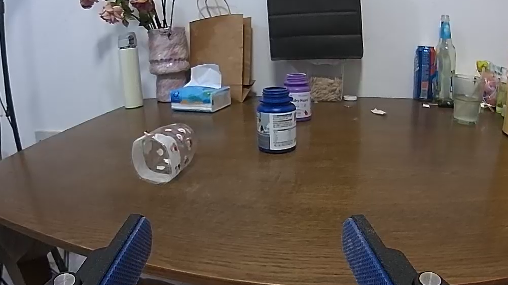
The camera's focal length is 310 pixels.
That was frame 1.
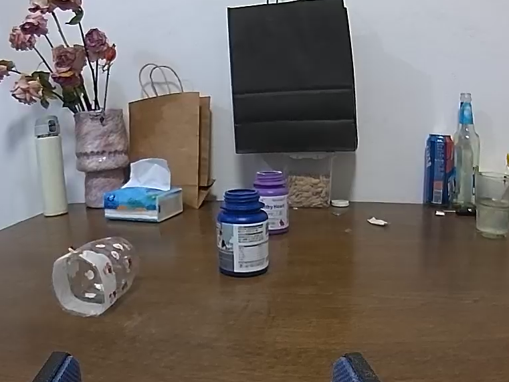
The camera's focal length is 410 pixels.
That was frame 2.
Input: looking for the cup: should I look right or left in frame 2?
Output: Right.
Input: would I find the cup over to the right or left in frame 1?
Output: Left.
